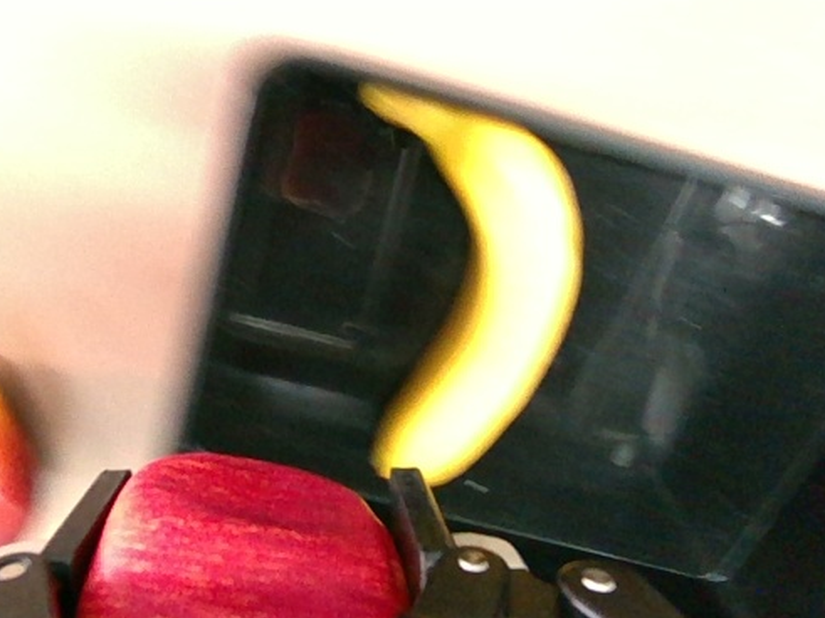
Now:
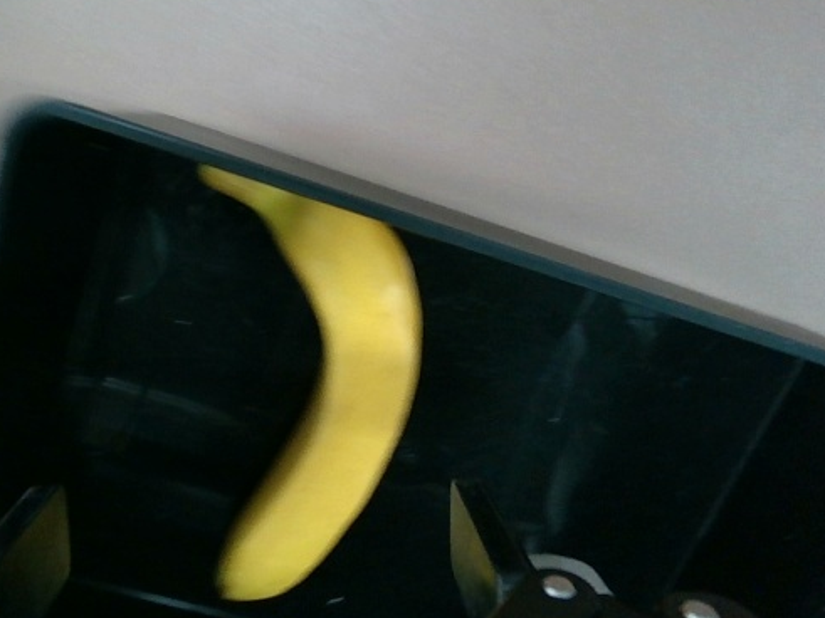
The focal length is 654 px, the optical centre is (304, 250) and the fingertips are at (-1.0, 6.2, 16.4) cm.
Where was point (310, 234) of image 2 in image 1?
[469, 151]
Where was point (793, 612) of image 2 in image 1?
out of view
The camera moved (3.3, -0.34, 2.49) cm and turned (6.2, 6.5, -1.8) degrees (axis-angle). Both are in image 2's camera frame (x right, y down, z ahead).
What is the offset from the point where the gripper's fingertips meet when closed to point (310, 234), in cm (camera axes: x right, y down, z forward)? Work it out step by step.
Match in image 1: (469, 151)
Lens distortion: small
Corrected for the turn = (469, 151) rotated by (-6.2, -6.5, 1.8) degrees = (392, 228)
Shift in x = 392 - 310 = 82 px
Pixels from centre = 392 - 304 = 88 px
Depth = (focal length · move right - pixels from centre · move ahead) / shift = (654 · 3.3 - 88 · 2.49) / 82 = (2158.2 - 219.12) / 82 = 1939.08 / 82 = 23.6 cm
Right of the camera = (x - centre x) · depth / focal length = (310 - 304) · 23.6 / 654 = 0.2 cm
Down from the camera = (y - centre y) · depth / focal length = (234 - 250) · 23.6 / 654 = -0.6 cm
From the fingertips = (right, down, depth) - fingertips = (0.2, -0.6, 23.6) - (-1.0, 6.2, 16.4) = (1.2, -6.8, 7.2) cm
Between the fingers? no
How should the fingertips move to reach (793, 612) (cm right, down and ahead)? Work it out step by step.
Match in image 1: out of view, so can't triangulate
Depth ≈ 27.1 cm
Right of the camera ≈ 20.5 cm
Down from the camera ≈ 15.1 cm
From the fingertips = (right, down, depth) - fingertips = (20.5, 15.1, 27.1) - (-1.0, 6.2, 16.4) = (21.5, 8.9, 10.7) cm
Between the fingers? no
